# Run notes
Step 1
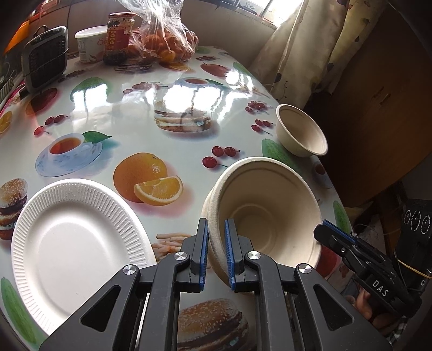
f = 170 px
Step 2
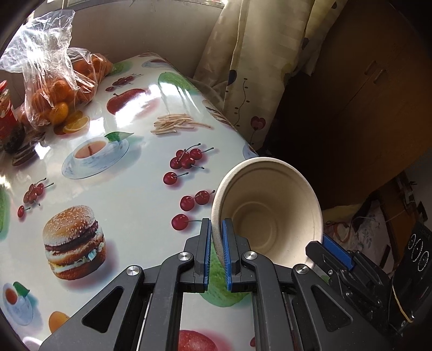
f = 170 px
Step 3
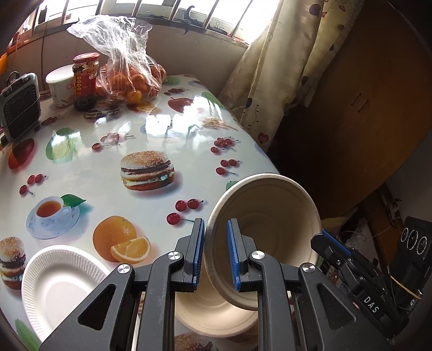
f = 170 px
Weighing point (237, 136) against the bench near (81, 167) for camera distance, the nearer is the bench near (81, 167).
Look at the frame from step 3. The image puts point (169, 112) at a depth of 38.2 centimeters.
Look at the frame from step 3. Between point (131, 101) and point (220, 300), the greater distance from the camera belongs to point (131, 101).
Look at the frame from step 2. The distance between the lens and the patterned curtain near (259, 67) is 32.0 centimeters.
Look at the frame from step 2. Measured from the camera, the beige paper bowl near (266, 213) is 18.3 centimeters away.
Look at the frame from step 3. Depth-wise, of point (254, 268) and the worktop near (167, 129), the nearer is point (254, 268).
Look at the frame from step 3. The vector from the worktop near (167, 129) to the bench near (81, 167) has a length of 19.8 centimeters.
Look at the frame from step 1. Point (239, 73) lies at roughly 40.7 centimeters from the camera.
